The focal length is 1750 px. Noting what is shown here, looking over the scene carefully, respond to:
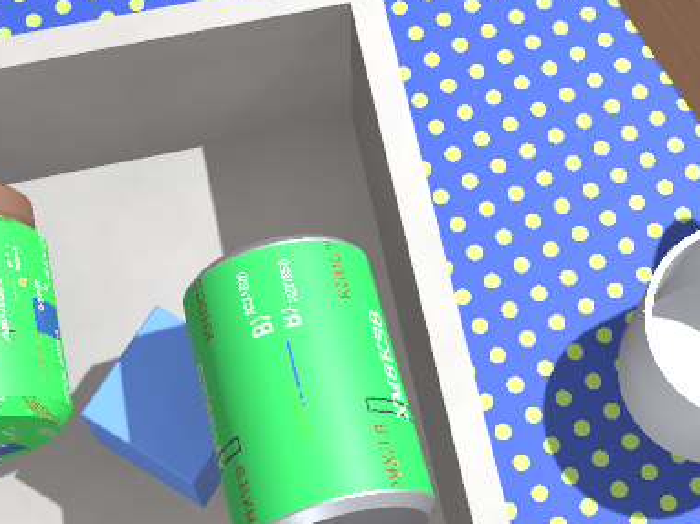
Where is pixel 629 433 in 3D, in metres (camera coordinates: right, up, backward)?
(0.121, -0.074, -0.755)

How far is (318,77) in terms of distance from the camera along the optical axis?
0.750m

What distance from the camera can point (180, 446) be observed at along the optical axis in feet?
2.288

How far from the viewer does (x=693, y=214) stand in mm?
786

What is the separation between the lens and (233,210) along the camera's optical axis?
30.91 inches

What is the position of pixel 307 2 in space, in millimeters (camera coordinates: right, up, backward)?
(-17, 102, -688)

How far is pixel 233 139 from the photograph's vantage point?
79.4 centimetres

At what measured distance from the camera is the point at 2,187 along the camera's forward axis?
2.359 ft

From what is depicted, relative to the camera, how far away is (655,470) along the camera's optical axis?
2.460ft

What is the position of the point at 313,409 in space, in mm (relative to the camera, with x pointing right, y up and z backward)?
(-13, -52, -623)

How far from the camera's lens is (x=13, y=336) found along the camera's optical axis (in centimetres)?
69.0

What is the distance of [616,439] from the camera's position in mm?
754
